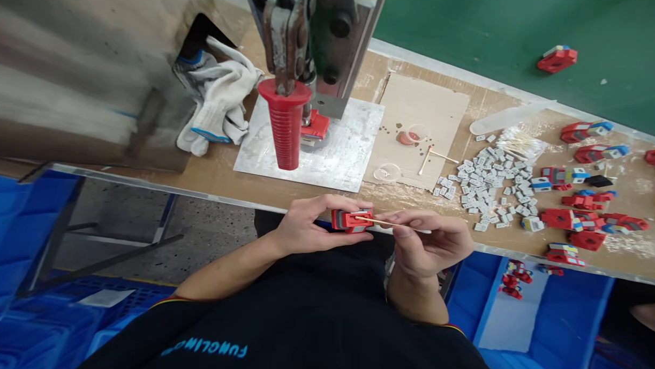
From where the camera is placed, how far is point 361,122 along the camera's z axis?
275 mm

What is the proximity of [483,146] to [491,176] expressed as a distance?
7.8cm

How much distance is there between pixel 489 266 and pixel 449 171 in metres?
0.468

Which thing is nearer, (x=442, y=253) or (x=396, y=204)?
(x=442, y=253)

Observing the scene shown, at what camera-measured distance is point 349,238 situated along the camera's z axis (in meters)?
0.182

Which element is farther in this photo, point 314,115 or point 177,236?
point 177,236

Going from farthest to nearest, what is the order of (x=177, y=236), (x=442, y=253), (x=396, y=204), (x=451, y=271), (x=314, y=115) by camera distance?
(x=177, y=236) → (x=451, y=271) → (x=396, y=204) → (x=314, y=115) → (x=442, y=253)

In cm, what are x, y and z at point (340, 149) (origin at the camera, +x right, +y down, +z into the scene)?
(2.1, -7.4, 27.1)

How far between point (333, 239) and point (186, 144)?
0.264 m

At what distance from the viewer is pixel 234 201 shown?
0.280 metres

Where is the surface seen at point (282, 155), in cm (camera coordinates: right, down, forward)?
(-3.4, -2.9, 13.0)

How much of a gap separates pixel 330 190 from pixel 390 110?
0.213m

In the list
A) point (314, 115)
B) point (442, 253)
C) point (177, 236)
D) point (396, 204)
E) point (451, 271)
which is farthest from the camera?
point (177, 236)

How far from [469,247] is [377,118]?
259mm

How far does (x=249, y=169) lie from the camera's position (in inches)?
10.41

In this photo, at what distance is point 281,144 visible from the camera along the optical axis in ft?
0.381

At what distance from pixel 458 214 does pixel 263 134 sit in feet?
1.286

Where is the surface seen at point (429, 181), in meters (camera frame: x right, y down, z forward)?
(0.186, -0.006, 0.296)

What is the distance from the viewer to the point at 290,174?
26.9cm

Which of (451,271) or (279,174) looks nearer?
(279,174)

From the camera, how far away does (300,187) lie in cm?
28.3

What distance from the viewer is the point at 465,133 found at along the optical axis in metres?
0.302

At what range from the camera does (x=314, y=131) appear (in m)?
0.183
